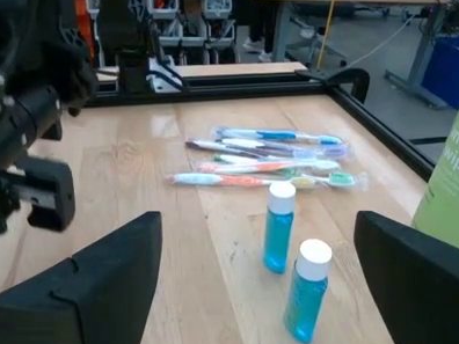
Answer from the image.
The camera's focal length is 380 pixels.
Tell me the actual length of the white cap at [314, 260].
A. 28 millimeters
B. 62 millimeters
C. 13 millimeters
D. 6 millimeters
A
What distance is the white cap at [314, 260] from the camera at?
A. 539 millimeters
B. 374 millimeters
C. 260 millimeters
C
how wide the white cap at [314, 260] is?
20 millimeters
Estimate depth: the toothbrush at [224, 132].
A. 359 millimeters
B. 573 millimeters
B
